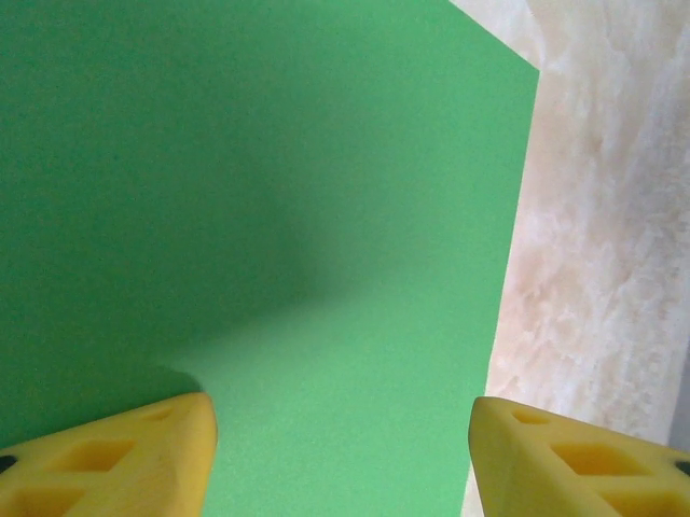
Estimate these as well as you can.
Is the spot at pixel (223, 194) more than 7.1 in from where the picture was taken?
no
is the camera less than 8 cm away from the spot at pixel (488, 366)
no
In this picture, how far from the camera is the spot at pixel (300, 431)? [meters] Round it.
0.11
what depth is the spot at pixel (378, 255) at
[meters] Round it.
0.12
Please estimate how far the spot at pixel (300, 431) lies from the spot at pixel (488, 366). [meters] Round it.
0.10
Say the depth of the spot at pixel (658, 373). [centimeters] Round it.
40
